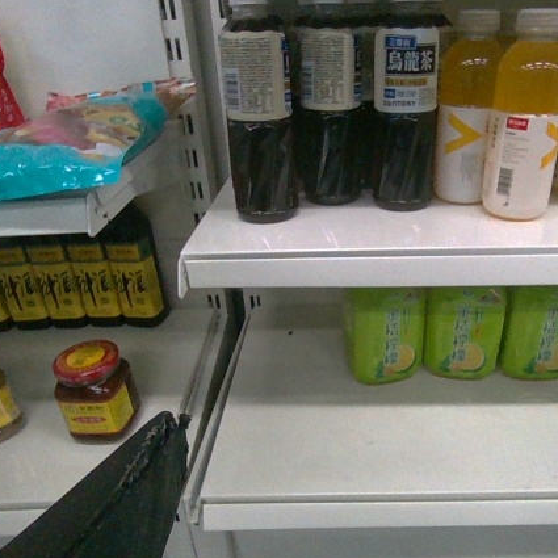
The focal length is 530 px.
need distance the white shelf board at pixel column 387, row 250 to the pale shelf board at pixel column 318, row 449
Answer in millimetres.

About 279mm.

So which is further, the white shelf board at pixel column 387, row 250 or the red-lidded jar at pixel column 96, row 397?

The red-lidded jar.

longest dimension the red-lidded jar at pixel column 96, row 397
Answer in millimetres.

About 120mm.

What's the camera's distance to the pale shelf board at pixel column 318, row 449 in millimetres?

About 632mm.

